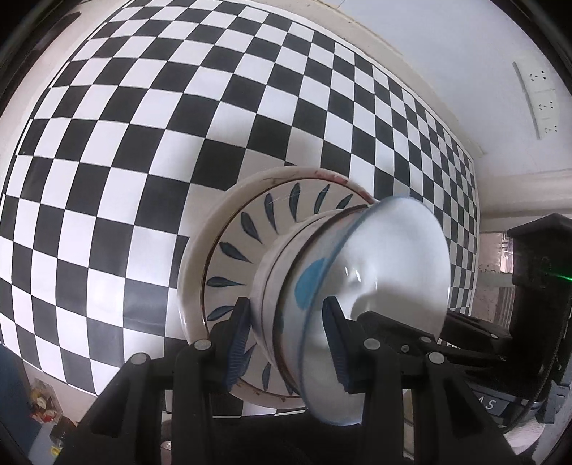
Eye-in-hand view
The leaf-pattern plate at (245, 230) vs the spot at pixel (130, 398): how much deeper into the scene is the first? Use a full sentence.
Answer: The front-to-back separation from the spot at pixel (130, 398) back to the leaf-pattern plate at (245, 230) is 9.3 cm.
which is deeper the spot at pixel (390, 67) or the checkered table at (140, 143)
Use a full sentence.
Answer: Comparing how far the spot at pixel (390, 67) and the checkered table at (140, 143) are from the camera, the farther is the spot at pixel (390, 67).
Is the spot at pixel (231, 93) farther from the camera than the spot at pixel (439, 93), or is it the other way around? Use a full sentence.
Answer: Of the spot at pixel (231, 93) and the spot at pixel (439, 93), the one with the larger depth is the spot at pixel (439, 93).
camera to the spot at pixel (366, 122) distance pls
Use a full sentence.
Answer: The spot at pixel (366, 122) sits 23.5 cm from the camera.
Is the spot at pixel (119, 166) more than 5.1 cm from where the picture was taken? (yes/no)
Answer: yes
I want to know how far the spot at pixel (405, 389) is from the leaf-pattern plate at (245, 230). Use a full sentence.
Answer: As the crow flies, the spot at pixel (405, 389) to the leaf-pattern plate at (245, 230) is 11.7 cm.
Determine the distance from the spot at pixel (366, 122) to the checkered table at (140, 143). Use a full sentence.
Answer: Going straight from the spot at pixel (366, 122) to the checkered table at (140, 143) covers 24.2 cm.
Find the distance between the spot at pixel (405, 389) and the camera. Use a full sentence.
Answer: The estimated depth of the spot at pixel (405, 389) from the camera is 5.6 cm.
